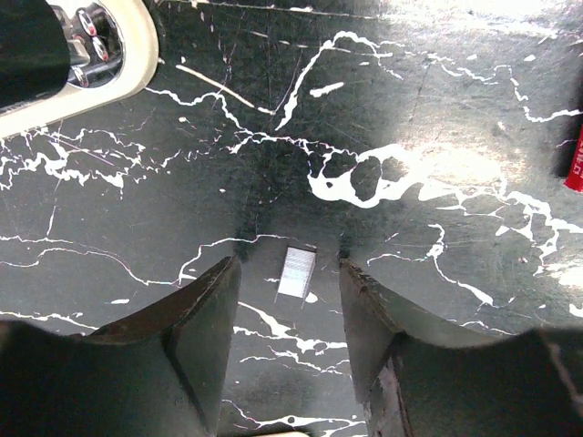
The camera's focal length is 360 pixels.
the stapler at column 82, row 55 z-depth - 10 centimeters
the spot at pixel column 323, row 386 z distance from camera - 19 centimeters
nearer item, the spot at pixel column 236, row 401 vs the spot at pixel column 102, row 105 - the spot at pixel column 102, row 105
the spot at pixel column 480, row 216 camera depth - 14 centimeters
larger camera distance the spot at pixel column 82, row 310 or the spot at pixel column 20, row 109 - the spot at pixel column 82, row 310
